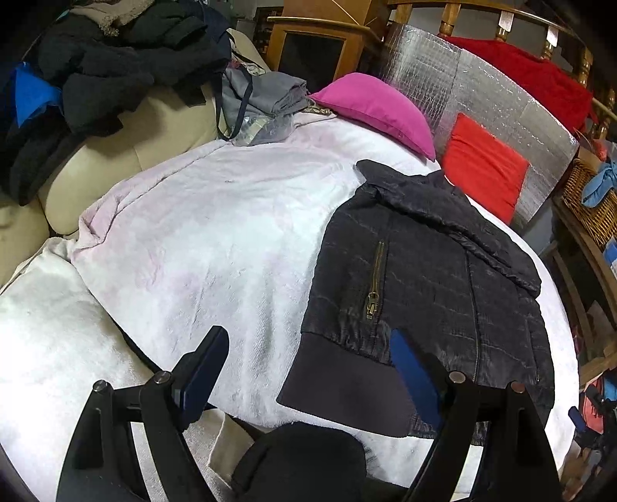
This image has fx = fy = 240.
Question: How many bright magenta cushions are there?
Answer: There is one bright magenta cushion.

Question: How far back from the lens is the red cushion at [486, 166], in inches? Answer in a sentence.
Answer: The red cushion at [486, 166] sits 26.3 inches from the camera.

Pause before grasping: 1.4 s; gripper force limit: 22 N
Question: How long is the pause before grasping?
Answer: The pause before grasping is 1.4 s.

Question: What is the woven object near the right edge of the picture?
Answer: A wicker basket

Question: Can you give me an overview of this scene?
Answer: A dark jacket is laid out on a pale, blanket-covered surface in a cluttered room, with bright cushions and a silvery reflective sheet behind it. Clothes are piled on a cream padded seat to one side, and a wooden shelf with a basket stands on the other. Black gripper fingers reach in from the bottom of the picture.

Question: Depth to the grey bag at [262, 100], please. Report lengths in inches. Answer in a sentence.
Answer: The grey bag at [262, 100] has a depth from the camera of 18.6 inches.

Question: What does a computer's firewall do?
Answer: It monitors network traffic and blocks connections that its rules don't allow.

